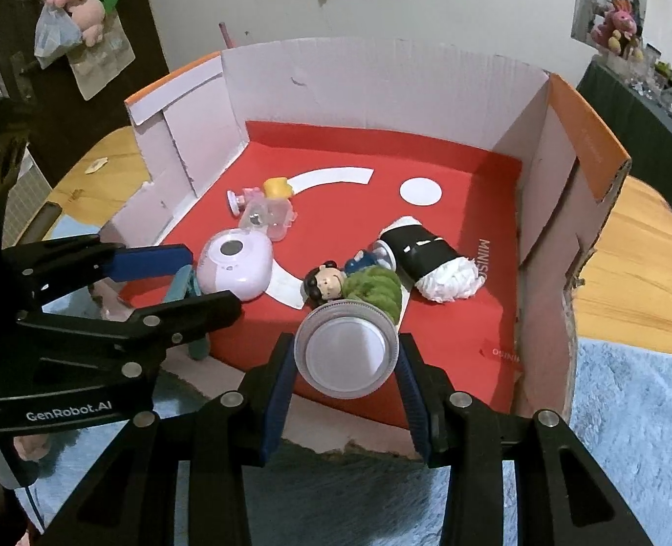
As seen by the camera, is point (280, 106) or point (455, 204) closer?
point (455, 204)

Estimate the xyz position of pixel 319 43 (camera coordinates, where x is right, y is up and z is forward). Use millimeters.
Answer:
(-14, 175, 182)

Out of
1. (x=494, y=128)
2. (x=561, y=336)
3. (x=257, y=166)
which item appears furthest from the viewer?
(x=257, y=166)

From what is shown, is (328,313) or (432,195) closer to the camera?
(328,313)

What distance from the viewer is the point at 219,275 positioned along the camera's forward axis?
0.503 feet

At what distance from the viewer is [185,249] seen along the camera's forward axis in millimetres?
167

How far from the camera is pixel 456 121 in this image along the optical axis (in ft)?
0.63

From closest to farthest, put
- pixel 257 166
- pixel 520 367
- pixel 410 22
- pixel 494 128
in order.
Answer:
pixel 520 367, pixel 494 128, pixel 257 166, pixel 410 22

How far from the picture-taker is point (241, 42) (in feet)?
3.04

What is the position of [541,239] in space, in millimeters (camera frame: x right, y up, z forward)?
(120, 19, 146)

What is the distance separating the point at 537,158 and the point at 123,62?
1518 millimetres

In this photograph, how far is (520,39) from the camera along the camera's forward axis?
613 millimetres

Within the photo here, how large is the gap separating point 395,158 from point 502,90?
107mm

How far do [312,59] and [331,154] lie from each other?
0.09 metres

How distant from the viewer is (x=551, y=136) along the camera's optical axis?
0.457ft

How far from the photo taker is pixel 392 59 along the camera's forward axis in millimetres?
175

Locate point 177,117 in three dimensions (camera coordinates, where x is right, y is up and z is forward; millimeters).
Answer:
(-126, 122, 191)

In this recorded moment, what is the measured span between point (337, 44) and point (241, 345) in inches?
8.55

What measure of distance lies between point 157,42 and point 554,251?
1.68m

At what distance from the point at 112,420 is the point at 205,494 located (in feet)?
0.18

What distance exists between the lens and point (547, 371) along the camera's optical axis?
98mm

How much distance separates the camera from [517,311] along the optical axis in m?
0.15
